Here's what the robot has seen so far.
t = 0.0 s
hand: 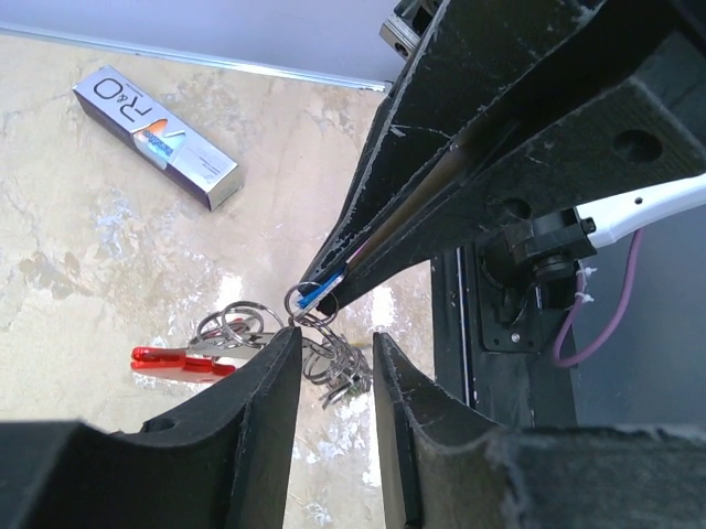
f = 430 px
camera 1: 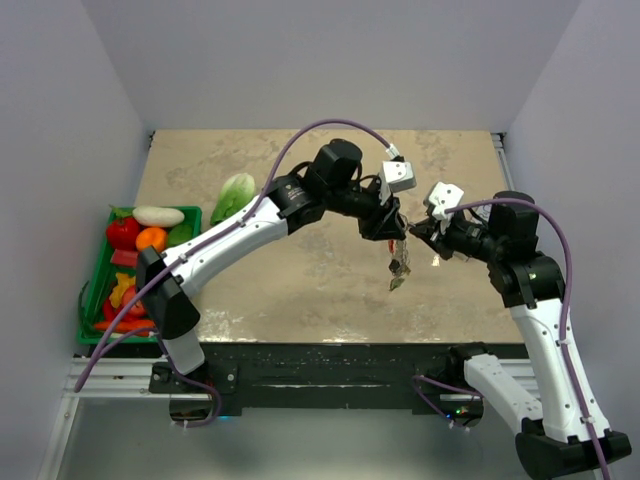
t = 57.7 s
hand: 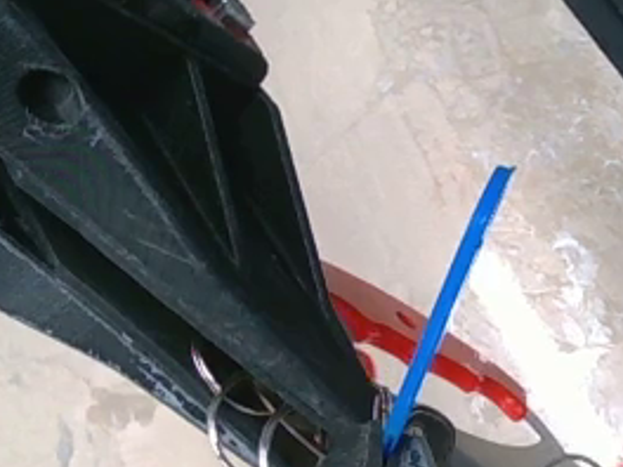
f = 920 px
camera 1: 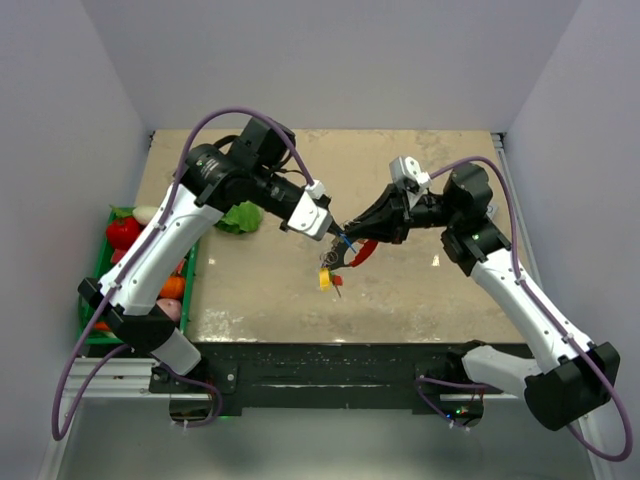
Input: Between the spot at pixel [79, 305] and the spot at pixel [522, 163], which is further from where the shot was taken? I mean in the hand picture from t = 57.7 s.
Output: It would be the spot at pixel [522, 163].
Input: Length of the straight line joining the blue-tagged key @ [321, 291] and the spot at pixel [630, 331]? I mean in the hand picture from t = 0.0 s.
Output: Roughly 49.2 cm in a straight line.
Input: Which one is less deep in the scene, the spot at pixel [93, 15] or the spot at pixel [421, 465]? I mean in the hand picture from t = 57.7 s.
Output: It's the spot at pixel [421, 465].
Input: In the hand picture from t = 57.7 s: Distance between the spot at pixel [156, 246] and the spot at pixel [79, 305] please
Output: My estimate is 1.7 cm.
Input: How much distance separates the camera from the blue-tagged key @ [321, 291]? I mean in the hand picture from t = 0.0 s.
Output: 14.3 cm or so.
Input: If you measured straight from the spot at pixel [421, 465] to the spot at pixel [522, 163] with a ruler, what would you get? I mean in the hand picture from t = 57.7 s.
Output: Estimated: 43.1 cm.
